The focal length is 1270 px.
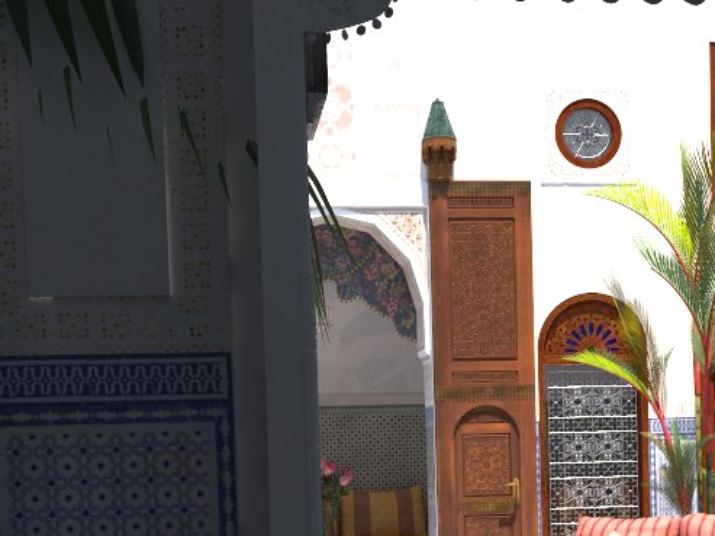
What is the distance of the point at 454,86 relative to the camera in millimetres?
7396

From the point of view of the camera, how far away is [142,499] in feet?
7.72

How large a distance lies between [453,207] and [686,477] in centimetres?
197

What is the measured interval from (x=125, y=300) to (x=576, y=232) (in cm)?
524

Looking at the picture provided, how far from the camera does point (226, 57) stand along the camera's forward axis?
2.51 metres

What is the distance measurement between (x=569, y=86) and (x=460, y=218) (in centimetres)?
99

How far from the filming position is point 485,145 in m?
7.37

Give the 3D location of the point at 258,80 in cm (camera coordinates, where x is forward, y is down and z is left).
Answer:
(220, -30, 16)

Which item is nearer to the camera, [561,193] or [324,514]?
[561,193]

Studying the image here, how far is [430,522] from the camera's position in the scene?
7215mm

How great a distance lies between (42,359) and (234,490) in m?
0.42

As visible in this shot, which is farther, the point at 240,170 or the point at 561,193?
the point at 561,193

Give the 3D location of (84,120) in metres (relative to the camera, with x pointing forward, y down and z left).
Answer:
(2.44, -0.26, 0.50)

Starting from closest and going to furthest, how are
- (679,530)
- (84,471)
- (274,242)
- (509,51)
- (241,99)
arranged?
(274,242)
(84,471)
(241,99)
(679,530)
(509,51)

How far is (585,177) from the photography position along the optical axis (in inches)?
292

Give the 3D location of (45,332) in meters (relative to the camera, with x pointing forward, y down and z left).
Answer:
(2.38, 0.12, 0.57)

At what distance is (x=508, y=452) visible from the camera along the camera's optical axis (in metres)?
7.07

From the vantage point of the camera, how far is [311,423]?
6.96 feet

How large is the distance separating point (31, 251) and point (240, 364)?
428mm

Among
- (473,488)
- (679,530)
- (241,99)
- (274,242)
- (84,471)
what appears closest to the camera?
(274,242)

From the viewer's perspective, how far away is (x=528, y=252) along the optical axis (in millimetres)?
7238

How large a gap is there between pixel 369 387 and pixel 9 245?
7104 millimetres
